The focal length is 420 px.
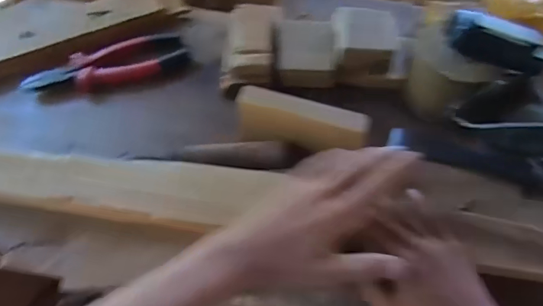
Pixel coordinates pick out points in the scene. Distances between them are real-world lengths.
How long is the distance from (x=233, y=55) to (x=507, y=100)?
30.9cm

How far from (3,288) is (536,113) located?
0.925 m

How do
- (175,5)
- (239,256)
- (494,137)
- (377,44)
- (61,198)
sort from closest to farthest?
(239,256) → (61,198) → (494,137) → (377,44) → (175,5)

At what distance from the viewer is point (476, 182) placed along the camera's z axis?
41.0 cm

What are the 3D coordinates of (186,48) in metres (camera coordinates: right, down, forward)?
(-0.105, -0.130, 0.521)

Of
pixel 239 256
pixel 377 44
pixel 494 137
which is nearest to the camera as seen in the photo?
pixel 239 256

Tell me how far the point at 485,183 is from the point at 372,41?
19.2 centimetres

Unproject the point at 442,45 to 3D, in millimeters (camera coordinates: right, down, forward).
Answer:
(177, -111, 427)

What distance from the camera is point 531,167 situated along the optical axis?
40.0 centimetres

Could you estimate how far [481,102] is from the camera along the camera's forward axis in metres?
0.461

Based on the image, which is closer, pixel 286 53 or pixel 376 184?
pixel 376 184

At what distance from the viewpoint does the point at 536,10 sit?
1.940ft

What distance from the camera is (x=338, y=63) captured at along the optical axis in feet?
1.567

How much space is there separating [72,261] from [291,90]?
11.21 inches

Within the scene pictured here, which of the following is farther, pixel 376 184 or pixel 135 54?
pixel 135 54

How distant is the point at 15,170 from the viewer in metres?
0.398

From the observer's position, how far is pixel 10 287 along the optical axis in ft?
2.730

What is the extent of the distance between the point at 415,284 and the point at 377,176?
8.7 cm

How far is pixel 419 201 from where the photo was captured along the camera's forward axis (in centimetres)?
37.8

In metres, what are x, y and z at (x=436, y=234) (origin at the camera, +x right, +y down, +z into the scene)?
(0.137, 0.066, 0.348)

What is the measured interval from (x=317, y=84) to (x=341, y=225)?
0.725 ft

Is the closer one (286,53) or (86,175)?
(86,175)

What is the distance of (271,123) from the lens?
41.1cm
